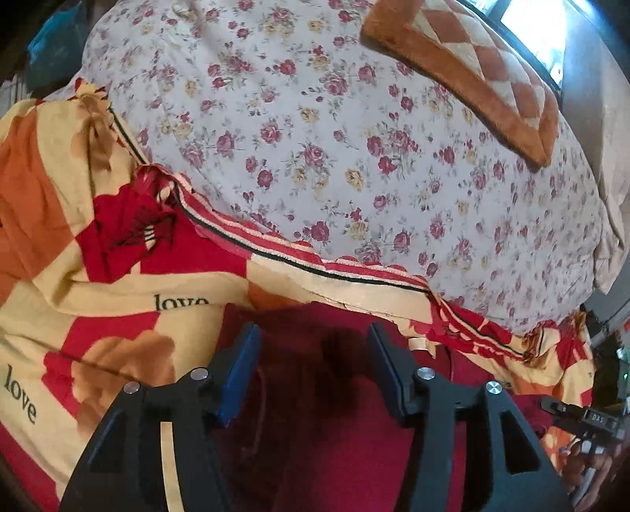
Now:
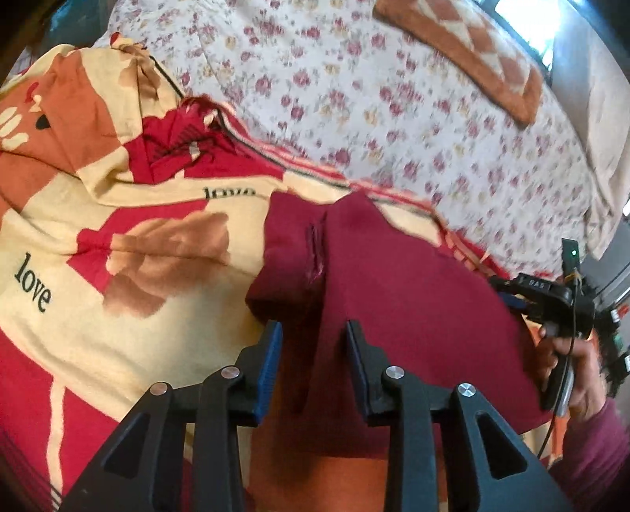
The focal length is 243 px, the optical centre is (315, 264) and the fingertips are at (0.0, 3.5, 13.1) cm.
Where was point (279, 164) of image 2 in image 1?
[245, 245]
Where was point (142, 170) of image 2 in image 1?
[96, 267]
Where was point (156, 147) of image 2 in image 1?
[110, 234]
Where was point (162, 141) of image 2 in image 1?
[114, 229]
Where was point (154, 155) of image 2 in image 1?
[109, 245]
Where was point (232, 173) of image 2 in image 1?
[189, 266]
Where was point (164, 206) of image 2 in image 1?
[117, 318]
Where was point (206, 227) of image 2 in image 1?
[155, 357]
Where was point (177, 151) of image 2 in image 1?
[131, 238]
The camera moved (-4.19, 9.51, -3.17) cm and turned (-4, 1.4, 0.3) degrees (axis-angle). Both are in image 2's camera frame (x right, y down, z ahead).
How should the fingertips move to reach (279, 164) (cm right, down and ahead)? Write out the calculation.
In image 1: (245, 245)
Lens distortion: too large to triangulate
Depth ≈ 30.5 cm
Right of the camera ≈ -4.8 cm
Down from the camera ≈ -13.5 cm
From the fingertips = (right, down, depth) - fingertips = (-4.8, -13.5, 30.5) - (0.0, 3.5, 13.1) = (-4.8, -17.0, 17.4) cm
Would closing now pinch that exact spot? no
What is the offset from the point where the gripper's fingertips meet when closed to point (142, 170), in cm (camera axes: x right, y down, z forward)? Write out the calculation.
In image 1: (96, 267)
Lens distortion: too large to triangulate
Depth ≈ 20.2 cm
Right of the camera ≈ -19.0 cm
Down from the camera ≈ -10.3 cm
From the fingertips = (right, down, depth) - fingertips = (-19.0, -10.3, 20.2) - (0.0, 3.5, 13.1) = (-19.0, -13.8, 7.1) cm
Would closing now pinch that exact spot? no
